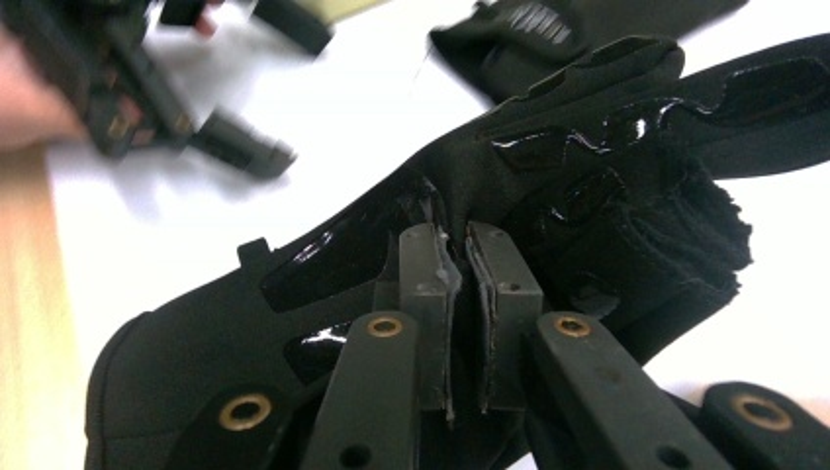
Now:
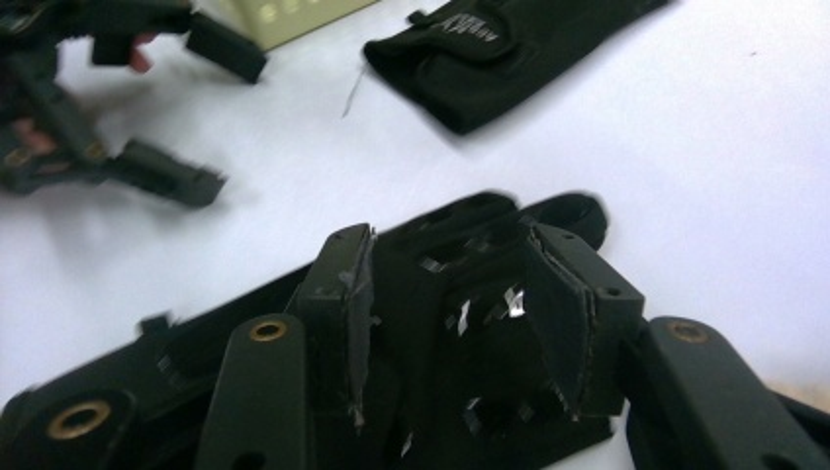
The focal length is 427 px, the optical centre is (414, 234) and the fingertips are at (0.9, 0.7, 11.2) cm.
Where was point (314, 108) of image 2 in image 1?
[377, 86]
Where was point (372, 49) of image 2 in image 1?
[439, 37]
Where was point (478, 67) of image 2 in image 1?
[547, 66]
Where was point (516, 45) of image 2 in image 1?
[586, 46]
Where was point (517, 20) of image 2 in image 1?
[591, 18]
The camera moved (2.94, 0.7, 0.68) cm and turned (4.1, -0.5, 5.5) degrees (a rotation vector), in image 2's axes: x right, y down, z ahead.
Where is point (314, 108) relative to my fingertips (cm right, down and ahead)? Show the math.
Match in image 1: (377, 86)
Lens distortion: small
Without the rotation = (377, 86) rotated by (-4.1, 0.5, -5.5) degrees = (369, 123)
Shift in x = 369 - 314 = 55 px
Pixels from centre = 369 - 414 = -45 px
Depth = (focal length * move right - pixels from centre * move ahead) / shift = (427 * 2.94 - (-45) * 0.68) / 55 = (1255.38 - (-30.6)) / 55 = 1285.98 / 55 = 23.4 cm
Right of the camera = (x - centre x) * depth / focal length = (314 - 414) * 23.4 / 427 = -5.5 cm
Down from the camera = (y - centre y) * depth / focal length = (108 - 234) * 23.4 / 427 = -6.9 cm
Offset = (right, down, depth) - fingertips = (-5.5, -6.9, 23.4) - (0.9, 0.7, 11.2) = (-6.4, -7.6, 12.2) cm
Between the fingers? no
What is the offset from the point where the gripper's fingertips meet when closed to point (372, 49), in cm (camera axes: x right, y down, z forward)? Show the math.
Match in image 1: (439, 37)
Lens distortion: small
Without the rotation = (439, 37) rotated by (-4.1, 0.5, -5.5) degrees = (425, 71)
Shift in x = 425 - 372 = 53 px
Pixels from centre = 425 - 414 = 11 px
Depth = (focal length * move right - pixels from centre * move ahead) / shift = (427 * 2.94 - 11 * 0.68) / 53 = (1255.38 - 7.48) / 53 = 1247.9 / 53 = 23.5 cm
Right of the camera = (x - centre x) * depth / focal length = (372 - 414) * 23.5 / 427 = -2.3 cm
Down from the camera = (y - centre y) * depth / focal length = (49 - 234) * 23.5 / 427 = -10.2 cm
Offset = (right, down, depth) - fingertips = (-2.3, -10.2, 23.5) - (0.9, 0.7, 11.2) = (-3.2, -10.9, 12.3) cm
Between the fingers? no
